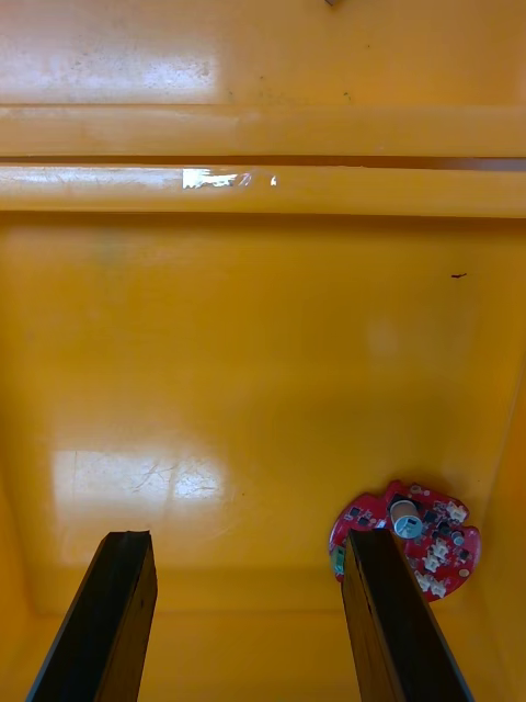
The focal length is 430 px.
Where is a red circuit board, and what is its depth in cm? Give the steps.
Location: (437, 564)
Edges: (349, 504), (475, 566)
Span in the image = sqrt((475 - 349)**2 + (566 - 504)**2) = 140 px
Actual span ~ 9.0 cm
Depth = focal length * actual span / span in the image = 430 * 9.0 / 140 = 27.6 cm
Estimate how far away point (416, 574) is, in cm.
26.9
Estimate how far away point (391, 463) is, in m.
0.26
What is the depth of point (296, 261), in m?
0.22
